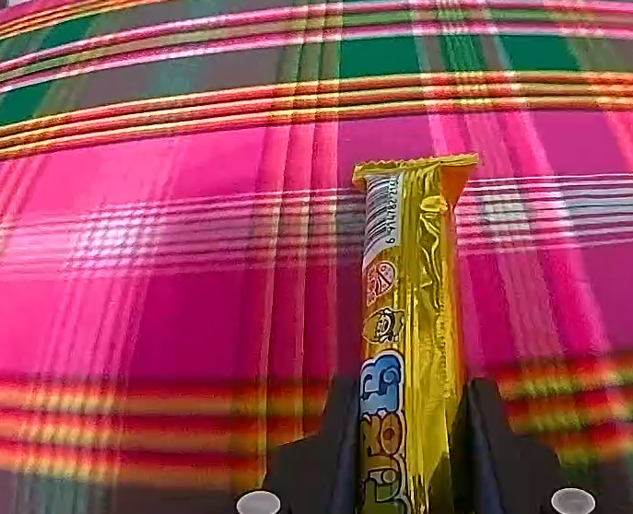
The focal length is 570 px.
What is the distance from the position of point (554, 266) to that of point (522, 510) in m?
0.107

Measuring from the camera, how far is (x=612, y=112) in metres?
0.208

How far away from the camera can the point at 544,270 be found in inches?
6.51

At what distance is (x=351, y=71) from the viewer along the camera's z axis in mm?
244

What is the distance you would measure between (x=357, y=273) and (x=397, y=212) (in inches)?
1.65

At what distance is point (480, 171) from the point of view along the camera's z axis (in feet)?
0.639

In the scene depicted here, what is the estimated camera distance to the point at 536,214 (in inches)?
7.05

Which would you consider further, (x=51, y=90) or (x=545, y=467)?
(x=51, y=90)

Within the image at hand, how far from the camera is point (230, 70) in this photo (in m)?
0.257

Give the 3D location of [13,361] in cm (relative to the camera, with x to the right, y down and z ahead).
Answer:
(-10.4, 3.5, 17.1)

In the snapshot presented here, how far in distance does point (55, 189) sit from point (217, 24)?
0.132 meters

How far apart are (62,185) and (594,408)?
0.214m

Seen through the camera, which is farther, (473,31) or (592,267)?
(473,31)

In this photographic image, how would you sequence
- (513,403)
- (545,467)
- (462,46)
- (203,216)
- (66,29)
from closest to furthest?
1. (545,467)
2. (513,403)
3. (203,216)
4. (462,46)
5. (66,29)

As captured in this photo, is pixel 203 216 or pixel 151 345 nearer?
pixel 151 345

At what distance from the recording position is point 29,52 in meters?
0.315

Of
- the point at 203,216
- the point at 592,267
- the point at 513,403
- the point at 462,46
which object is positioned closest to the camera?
the point at 513,403

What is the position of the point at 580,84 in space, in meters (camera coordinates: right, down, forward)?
(0.115, -0.077, 0.223)

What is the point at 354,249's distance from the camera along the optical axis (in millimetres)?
181

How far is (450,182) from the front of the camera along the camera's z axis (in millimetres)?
145

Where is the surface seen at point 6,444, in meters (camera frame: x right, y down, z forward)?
(-0.099, 0.057, 0.152)

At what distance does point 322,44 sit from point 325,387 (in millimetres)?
177
